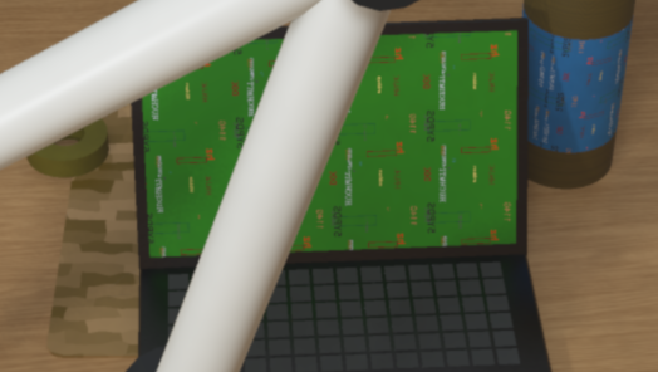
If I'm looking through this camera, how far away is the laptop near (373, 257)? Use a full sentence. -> Along the camera's viewing axis, the laptop near (373, 257) is 1.48m out.
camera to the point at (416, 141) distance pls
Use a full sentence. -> The camera's distance to the point at (416, 141) comes out to 1.46m.
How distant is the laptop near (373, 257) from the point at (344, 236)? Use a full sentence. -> Measured point to point, the point at (344, 236) and the laptop near (373, 257) are 0.03m apart.
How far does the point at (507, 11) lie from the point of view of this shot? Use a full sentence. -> The range from the camera to the point at (507, 11) is 1.76m.
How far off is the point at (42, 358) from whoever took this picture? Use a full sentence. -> In this image, the depth of the point at (42, 358) is roughly 1.41m.
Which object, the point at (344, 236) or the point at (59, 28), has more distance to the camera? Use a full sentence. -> Between the point at (344, 236) and the point at (59, 28), the greater distance from the camera belongs to the point at (59, 28).
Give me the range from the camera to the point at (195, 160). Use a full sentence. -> In this image, the depth of the point at (195, 160) is roughly 1.45m.
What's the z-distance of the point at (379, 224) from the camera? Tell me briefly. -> The point at (379, 224) is at a depth of 1.47m.
